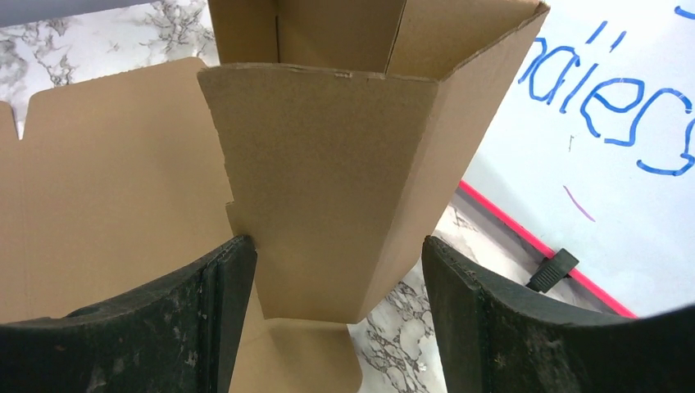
The paper box located at (328, 181) lies roughly 0.05 metres from the fingertips.
